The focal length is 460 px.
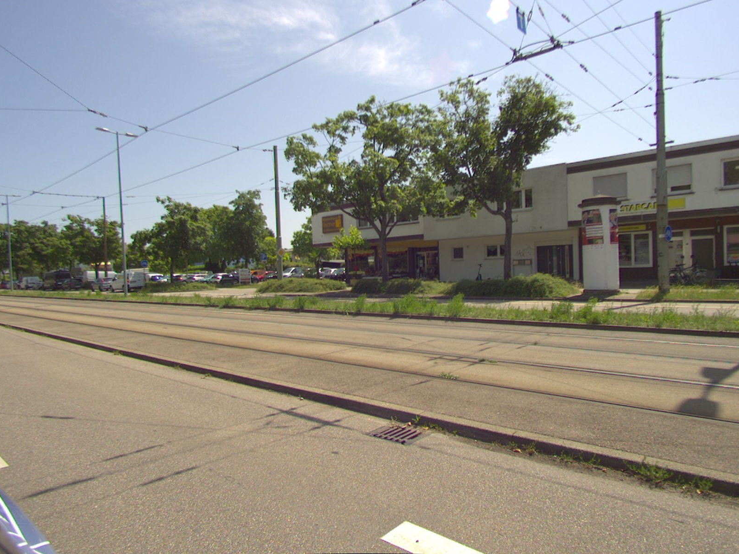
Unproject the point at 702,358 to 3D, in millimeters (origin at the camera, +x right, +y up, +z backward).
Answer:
(4909, -1160, -6816)

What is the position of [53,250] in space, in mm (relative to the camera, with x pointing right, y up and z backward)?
(-45197, 3603, -65730)

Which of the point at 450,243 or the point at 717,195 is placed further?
the point at 450,243

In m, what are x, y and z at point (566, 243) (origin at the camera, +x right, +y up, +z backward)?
(12.42, 2.08, -29.10)

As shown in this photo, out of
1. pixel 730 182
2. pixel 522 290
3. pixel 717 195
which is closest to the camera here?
pixel 522 290

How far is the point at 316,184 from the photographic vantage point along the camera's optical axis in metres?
25.4

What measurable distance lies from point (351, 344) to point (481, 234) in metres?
22.9

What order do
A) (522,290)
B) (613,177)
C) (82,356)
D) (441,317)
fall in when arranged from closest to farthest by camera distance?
(82,356), (441,317), (522,290), (613,177)

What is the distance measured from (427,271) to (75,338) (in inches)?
1027

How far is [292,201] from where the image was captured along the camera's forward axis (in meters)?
28.3

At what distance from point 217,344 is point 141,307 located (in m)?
15.5

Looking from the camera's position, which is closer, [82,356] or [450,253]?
[82,356]

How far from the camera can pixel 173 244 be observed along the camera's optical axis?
44333 mm

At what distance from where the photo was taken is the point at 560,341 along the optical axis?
343 inches

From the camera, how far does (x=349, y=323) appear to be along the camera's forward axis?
13.0m

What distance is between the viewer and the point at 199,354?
876cm

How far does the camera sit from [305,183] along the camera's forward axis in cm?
2534

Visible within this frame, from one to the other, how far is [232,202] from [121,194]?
19831mm

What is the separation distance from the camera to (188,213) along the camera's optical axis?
45433 mm

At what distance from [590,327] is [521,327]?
145 cm

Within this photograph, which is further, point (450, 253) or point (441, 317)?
point (450, 253)

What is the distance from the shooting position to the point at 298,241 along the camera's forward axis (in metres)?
67.0

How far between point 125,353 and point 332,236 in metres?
30.7
